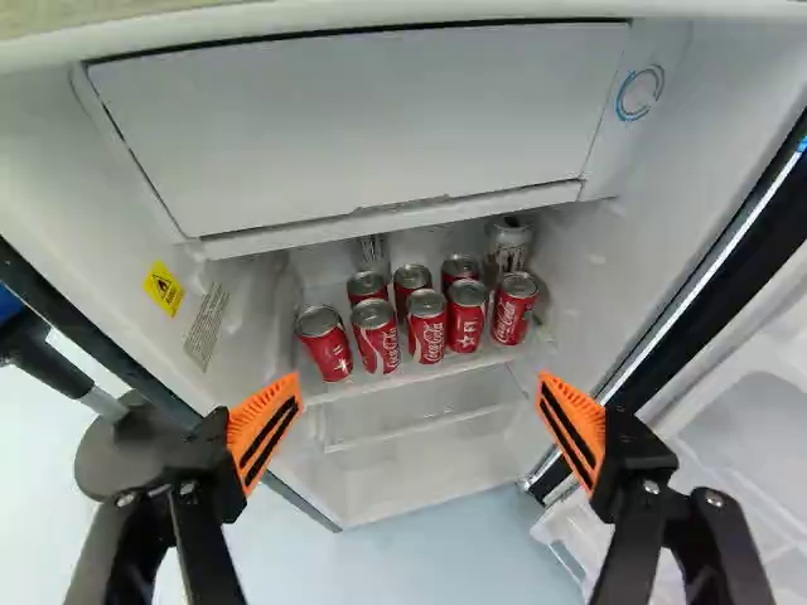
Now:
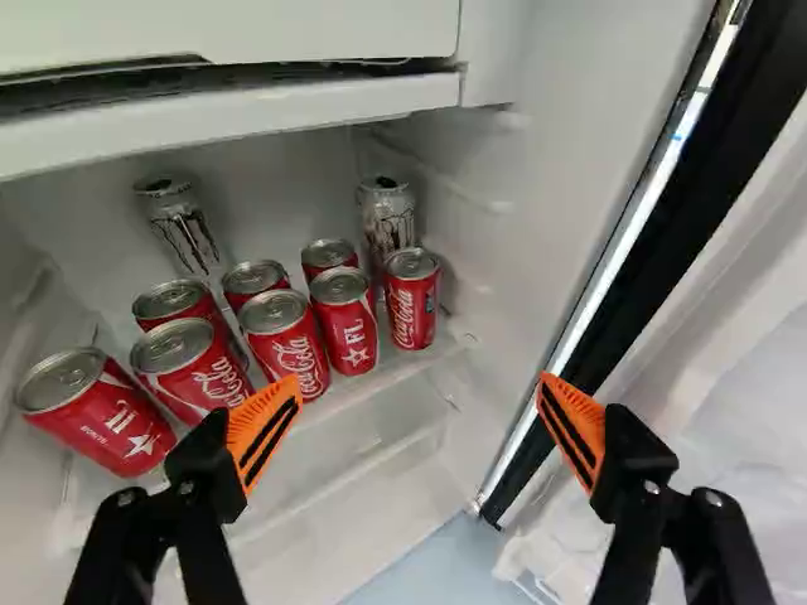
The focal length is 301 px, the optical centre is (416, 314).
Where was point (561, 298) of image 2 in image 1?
[627, 334]
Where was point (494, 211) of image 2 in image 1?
[591, 262]
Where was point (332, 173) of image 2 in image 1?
hidden
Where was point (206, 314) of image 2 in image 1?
[383, 296]
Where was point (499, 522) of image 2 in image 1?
[544, 500]
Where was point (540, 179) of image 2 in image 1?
[627, 251]
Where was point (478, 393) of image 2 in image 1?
hidden
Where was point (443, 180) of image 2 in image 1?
[556, 227]
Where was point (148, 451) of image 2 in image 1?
[343, 369]
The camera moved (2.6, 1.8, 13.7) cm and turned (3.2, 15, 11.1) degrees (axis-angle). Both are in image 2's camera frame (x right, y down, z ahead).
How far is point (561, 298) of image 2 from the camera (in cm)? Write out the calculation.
In image 1: (627, 334)
Lens distortion: small
With the camera's turn undone = (627, 334) rotated by (-3.2, -15, -11.1) degrees = (528, 318)
Shift in x = 528 - 561 = -33 px
Pixels from centre = 528 - 416 = 112 px
Depth = (focal length * move right - pixels from centre * move ahead) / shift = (301 * 2.6 - 112 * 13.7) / (-33) = (782.6 - 1534.4) / (-33) = -751.8 / (-33) = 22.8 cm
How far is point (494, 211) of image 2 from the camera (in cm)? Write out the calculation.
In image 1: (591, 262)
Lens distortion: small
With the camera's turn undone = (591, 262) rotated by (-3.2, -15, -11.1) degrees = (487, 262)
Shift in y = 262 - 211 = 51 px
Pixels from centre = 262 - 314 = -52 px
Depth = (focal length * move down - pixels from centre * move ahead) / shift = (301 * 1.8 - (-52) * 13.7) / 51 = (541.8 - (-712.4)) / 51 = 1254.2 / 51 = 24.6 cm
